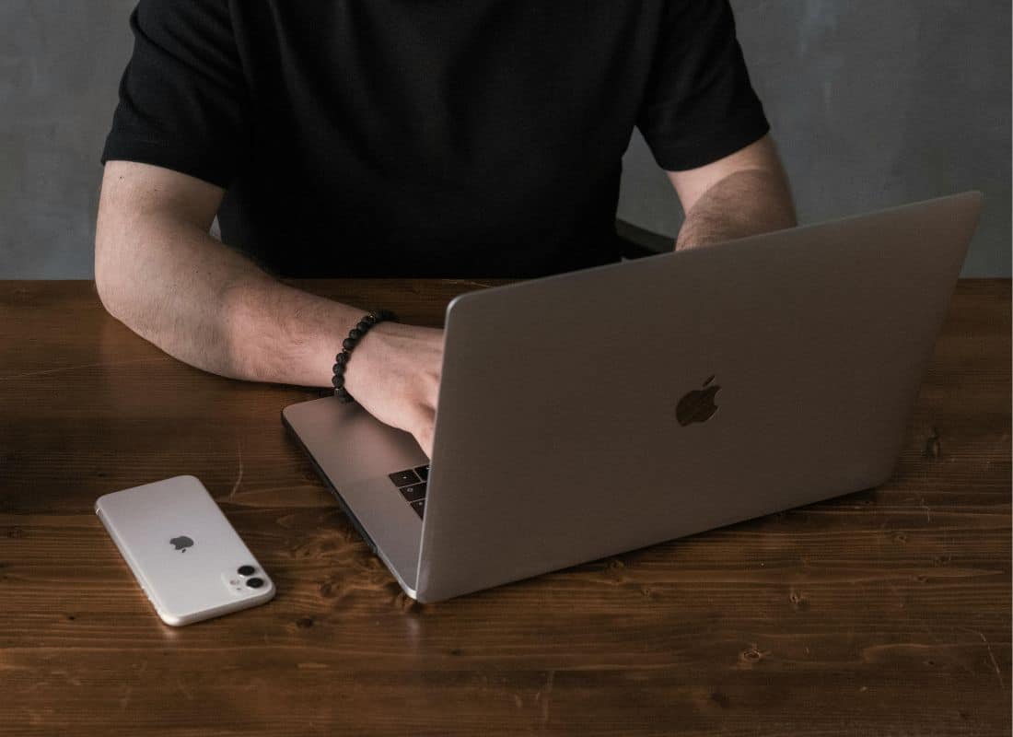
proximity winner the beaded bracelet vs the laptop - the laptop
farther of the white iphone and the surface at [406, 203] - the surface at [406, 203]
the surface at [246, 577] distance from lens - 117.2 centimeters
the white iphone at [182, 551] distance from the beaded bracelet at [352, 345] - 22.5 centimeters
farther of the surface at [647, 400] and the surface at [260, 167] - the surface at [260, 167]
